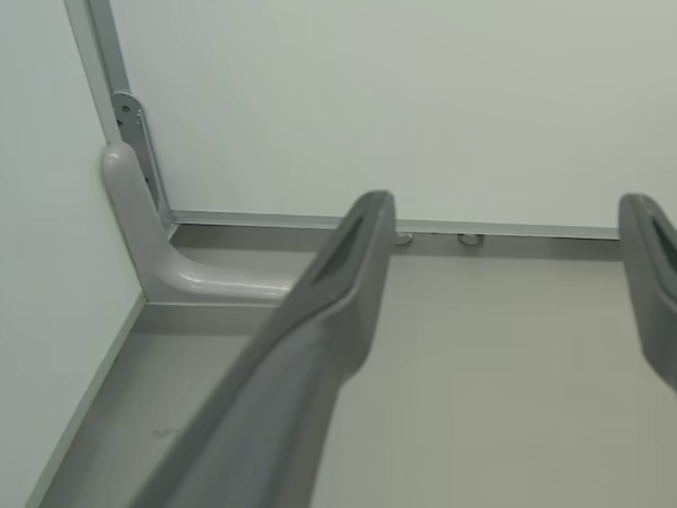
- From the camera, how far is point (552, 390) (millimetres)?
- 628 millimetres
- Give the 3D distance separating point (371, 390) and point (619, 450). (Unit: millimetres)
- 276 millimetres
- Could you estimate how far point (14, 208) is from the camera (millimetres)?
- 453 millimetres
- Which one's further back, point (619, 450) or point (120, 393)?
- point (120, 393)
- Which is nearest the camera out of point (252, 174) and point (86, 231)?
- point (86, 231)
- Need depth of point (371, 390) from the camera. (Unit: millimetres)
- 653 millimetres
- dist point (552, 390) to point (14, 208) (millimetres)?
- 534 millimetres
